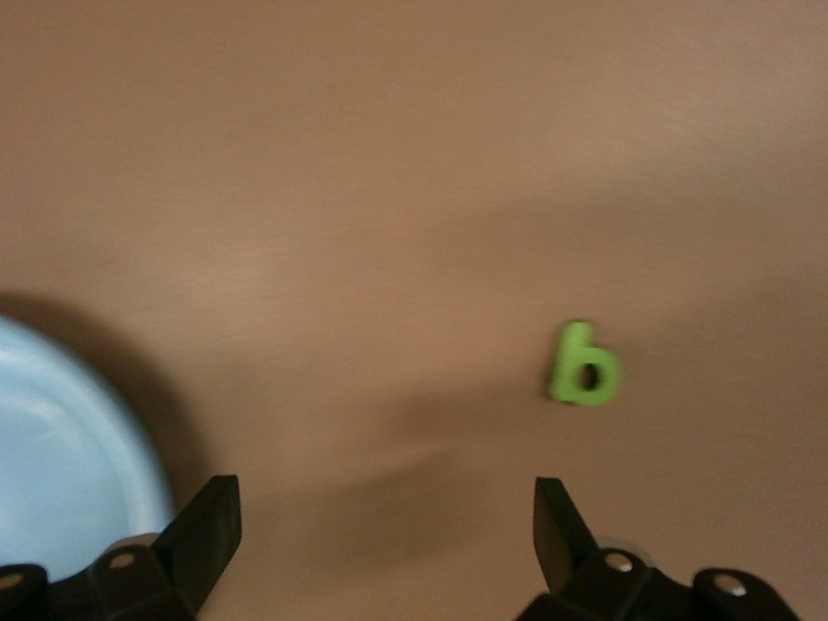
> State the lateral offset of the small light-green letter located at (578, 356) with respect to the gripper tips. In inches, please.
Right 2.9 inches
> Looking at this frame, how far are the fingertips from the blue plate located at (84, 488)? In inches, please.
5.9 inches
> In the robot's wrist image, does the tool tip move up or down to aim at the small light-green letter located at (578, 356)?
Up
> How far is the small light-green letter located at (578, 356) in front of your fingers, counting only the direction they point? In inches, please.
1.5 inches
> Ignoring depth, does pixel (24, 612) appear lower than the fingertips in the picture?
Yes
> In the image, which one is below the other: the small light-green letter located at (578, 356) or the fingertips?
The fingertips
